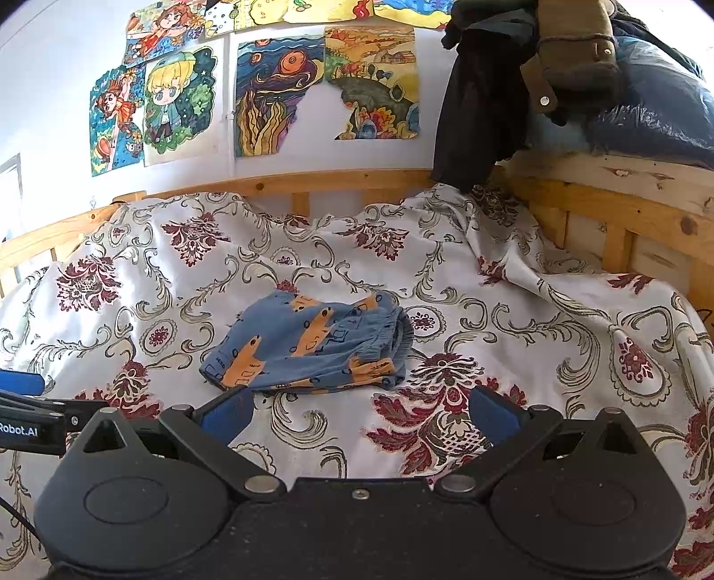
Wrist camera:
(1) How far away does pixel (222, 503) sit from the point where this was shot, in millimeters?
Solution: 48 mm.
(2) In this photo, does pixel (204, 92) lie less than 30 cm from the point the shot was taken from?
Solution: No.
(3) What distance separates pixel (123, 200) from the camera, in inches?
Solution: 30.0 in.
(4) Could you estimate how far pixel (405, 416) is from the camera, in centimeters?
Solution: 28.8 cm.
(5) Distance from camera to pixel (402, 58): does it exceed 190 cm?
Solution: No.
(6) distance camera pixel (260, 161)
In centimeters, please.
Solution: 85.5 cm.
